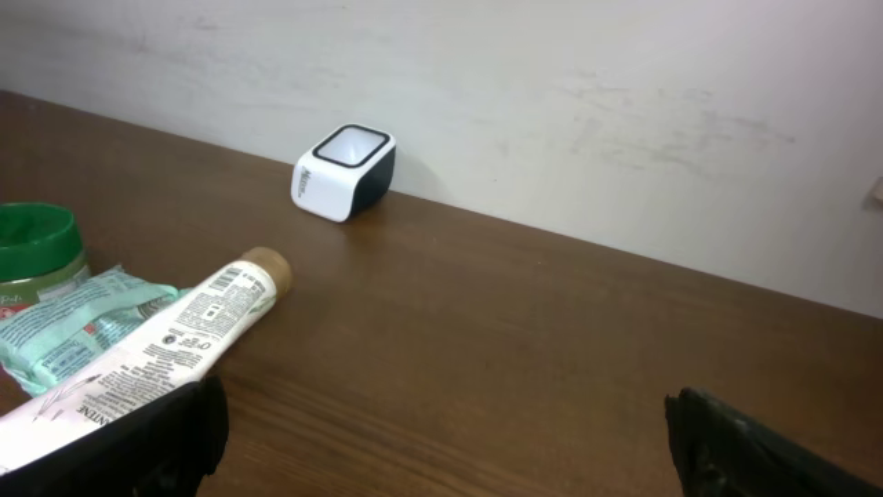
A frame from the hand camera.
Ignoring left-right and up-down, how far ahead of the fingers along the gripper's axis is the white tube? Tell me briefly. The white tube: 156mm.
How far does the green-lidded jar sit from the gripper fingertips? Tell me briefly. approx 309mm
How far left/right must the TCP travel to sit in line with the green packet? Tell me briefly. For the green packet: 230mm left.
how far ahead of the gripper tips is the green packet along its axis
Tell me briefly. 150mm along the approach axis.
Would lining up on the white tube mean heading right? True or false? false
